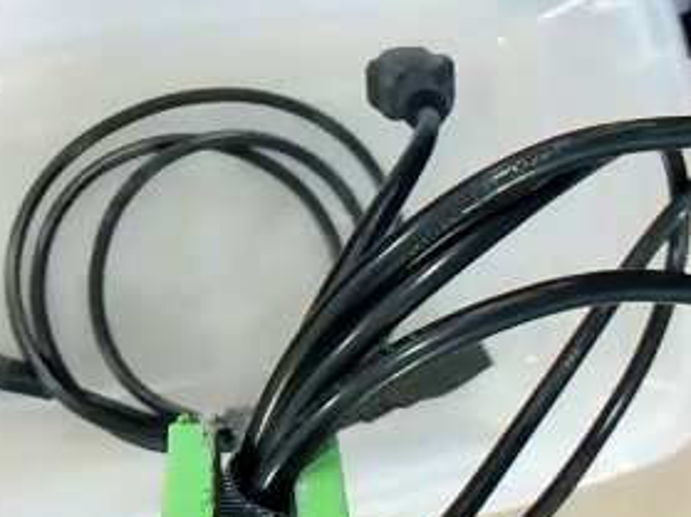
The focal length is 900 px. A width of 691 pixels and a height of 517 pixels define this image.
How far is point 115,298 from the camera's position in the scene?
36.4cm

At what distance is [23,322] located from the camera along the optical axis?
12.84 inches

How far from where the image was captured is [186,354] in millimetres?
370

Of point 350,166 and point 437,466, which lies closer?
point 437,466

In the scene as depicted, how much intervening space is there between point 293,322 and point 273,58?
0.114 meters

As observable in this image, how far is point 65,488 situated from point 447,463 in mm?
150

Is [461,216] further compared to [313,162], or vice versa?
[313,162]

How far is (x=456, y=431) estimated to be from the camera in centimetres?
36.7

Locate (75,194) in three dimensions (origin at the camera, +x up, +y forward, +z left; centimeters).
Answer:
(2.5, 34.1, 10.6)

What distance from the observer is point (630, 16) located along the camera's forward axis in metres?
0.319

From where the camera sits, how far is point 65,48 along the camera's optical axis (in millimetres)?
347

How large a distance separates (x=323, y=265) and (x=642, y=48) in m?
0.161

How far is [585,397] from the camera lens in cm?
35.4

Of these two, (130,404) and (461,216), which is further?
(130,404)

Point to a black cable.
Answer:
(560, 293)

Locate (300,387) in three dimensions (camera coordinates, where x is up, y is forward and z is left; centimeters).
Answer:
(-2.1, 14.5, 0.7)

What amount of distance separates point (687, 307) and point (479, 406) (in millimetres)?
102

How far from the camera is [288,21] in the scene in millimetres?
373
